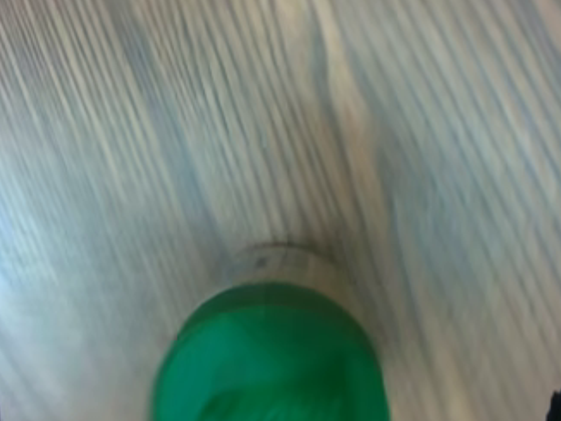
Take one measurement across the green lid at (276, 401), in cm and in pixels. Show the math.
Actual size ≈ 6.1 cm
Edges: (154, 401), (384, 401)
Apparent size = 384 − 154 = 230 px
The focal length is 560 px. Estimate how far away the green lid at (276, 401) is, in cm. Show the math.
Distance = focal length × actual size ÷ apparent size = 560 × 6.1 ÷ 230 = 14.9 cm
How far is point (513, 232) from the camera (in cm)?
22.5
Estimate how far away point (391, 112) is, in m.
0.222
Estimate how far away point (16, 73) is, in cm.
22.7
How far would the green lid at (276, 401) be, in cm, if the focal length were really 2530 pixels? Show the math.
Distance = focal length × actual size ÷ apparent size = 2530 × 6.1 ÷ 230 = 67.1 cm
